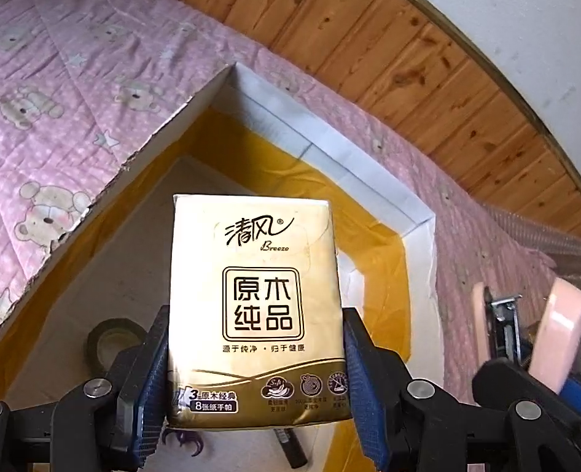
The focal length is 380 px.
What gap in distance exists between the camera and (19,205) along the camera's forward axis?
0.233 meters

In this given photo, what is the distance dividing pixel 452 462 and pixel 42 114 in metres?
0.373

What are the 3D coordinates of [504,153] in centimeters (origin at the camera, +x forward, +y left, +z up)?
(66.5, -43.5, 15.8)

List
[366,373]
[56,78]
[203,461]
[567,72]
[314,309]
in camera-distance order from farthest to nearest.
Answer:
1. [567,72]
2. [56,78]
3. [203,461]
4. [314,309]
5. [366,373]

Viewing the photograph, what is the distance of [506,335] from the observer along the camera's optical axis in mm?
121

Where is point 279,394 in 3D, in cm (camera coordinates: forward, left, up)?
(9.7, 0.2, -4.3)

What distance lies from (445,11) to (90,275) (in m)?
0.610

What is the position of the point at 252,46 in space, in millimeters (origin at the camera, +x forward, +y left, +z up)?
(552, 57, 304)

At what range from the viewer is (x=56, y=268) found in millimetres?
148

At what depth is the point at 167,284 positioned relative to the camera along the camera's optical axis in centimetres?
27.8

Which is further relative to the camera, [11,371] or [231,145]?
[231,145]

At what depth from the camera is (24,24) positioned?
0.314 metres

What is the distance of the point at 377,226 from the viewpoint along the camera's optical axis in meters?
0.352

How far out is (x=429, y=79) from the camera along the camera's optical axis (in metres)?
0.587

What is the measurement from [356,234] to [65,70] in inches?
13.72

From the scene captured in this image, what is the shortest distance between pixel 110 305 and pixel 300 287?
0.618ft

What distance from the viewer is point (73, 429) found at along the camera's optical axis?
0.197 ft

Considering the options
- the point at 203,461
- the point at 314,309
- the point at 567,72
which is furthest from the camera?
the point at 567,72

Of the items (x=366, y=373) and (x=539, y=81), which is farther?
(x=539, y=81)

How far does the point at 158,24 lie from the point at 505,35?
55.8 cm

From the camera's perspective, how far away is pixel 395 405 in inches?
2.96

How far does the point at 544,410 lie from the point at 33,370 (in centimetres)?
25.4

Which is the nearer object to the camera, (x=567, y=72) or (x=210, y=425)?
(x=210, y=425)
